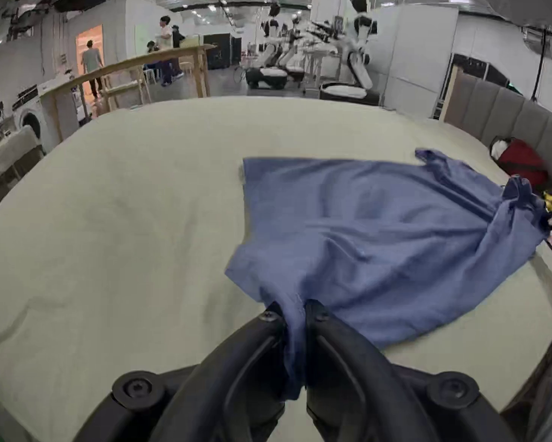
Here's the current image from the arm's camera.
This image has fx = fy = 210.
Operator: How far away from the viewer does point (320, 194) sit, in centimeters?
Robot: 31.1 cm
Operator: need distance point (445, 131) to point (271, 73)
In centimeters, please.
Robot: 311.3 cm
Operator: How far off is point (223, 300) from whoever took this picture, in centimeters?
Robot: 20.0 cm
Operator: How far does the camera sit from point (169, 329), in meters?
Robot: 0.172 m
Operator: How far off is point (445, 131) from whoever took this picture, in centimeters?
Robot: 76.6 cm
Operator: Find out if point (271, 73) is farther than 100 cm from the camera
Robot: yes
